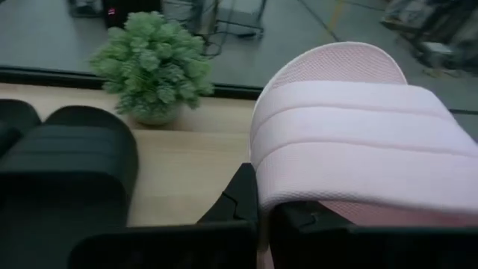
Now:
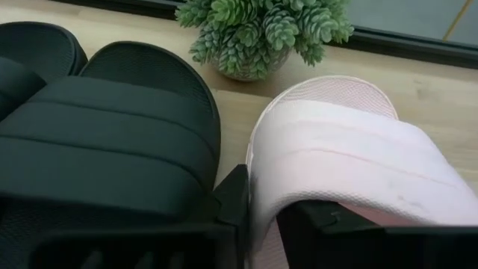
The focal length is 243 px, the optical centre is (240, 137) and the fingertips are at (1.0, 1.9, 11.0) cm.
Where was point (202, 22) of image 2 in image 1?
[121, 90]
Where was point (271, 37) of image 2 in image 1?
[160, 97]
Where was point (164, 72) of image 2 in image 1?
[100, 119]
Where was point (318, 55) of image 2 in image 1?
[197, 104]
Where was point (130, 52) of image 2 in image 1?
[77, 110]
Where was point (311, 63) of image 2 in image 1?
[192, 109]
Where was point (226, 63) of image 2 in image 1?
[138, 113]
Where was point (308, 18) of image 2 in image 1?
[179, 86]
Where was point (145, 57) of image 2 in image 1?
[86, 114]
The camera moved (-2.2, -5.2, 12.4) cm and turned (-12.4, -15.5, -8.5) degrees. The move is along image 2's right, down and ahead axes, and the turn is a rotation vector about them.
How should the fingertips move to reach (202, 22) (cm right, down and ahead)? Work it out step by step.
In image 1: (121, 90)
Lens distortion: small
With the camera's turn undone = (121, 90) rotated by (12.4, 15.5, 8.5) degrees = (201, 26)
Parallax in y = 26 − 22 = 4 px, too small to triangulate
Depth ≈ 17.9 cm
Right of the camera = (x − centre x) × depth / focal length = (202 − 240) × 17.9 / 243 = -2.8 cm
Down from the camera = (y − centre y) × depth / focal length = (22 − 137) × 17.9 / 243 = -8.5 cm
Offset = (right, down, depth) − fingertips = (-2.8, -8.5, 17.9) − (1.0, 1.9, 11.0) = (-3.8, -10.4, 6.9) cm
Would closing now pinch that exact spot? no
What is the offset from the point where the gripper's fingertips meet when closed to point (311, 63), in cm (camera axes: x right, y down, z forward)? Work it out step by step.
In image 1: (192, 109)
Lens distortion: small
With the camera's turn undone = (192, 109) rotated by (12.4, 15.5, 8.5) degrees = (267, 52)
Parallax in x = 267 − 311 = -44 px
Pixels from centre = 267 − 240 = 27 px
Depth = (focal length × move right − pixels from centre × move ahead) / parallax = (243 × (-2.2) − 27 × 12.4) / (-44) = (-534.6 − 334.8) / (-44) = -869.4 / (-44) = 19.8 cm
Right of the camera = (x − centre x) × depth / focal length = (311 − 240) × 19.8 / 243 = 5.8 cm
Down from the camera = (y − centre y) × depth / focal length = (63 − 137) × 19.8 / 243 = -6.0 cm
Offset = (right, down, depth) − fingertips = (5.8, -6.0, 19.8) − (1.0, 1.9, 11.0) = (4.8, -7.9, 8.8) cm
Would closing now pinch that exact spot? no
